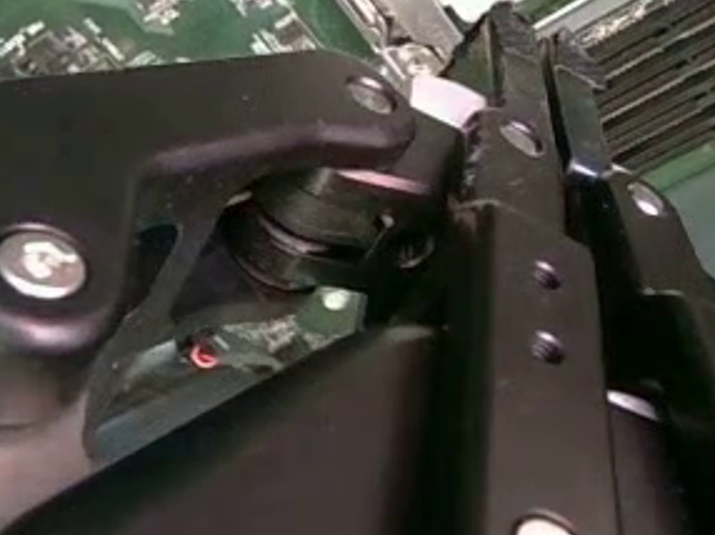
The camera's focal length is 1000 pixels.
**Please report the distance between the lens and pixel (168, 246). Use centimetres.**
The camera is 9.5 centimetres from pixel (168, 246).

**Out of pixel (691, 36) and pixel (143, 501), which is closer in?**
It's pixel (143, 501).

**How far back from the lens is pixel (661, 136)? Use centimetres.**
Close to 24.0 centimetres.

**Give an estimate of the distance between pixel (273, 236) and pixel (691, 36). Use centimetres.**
The distance is about 15.3 centimetres.

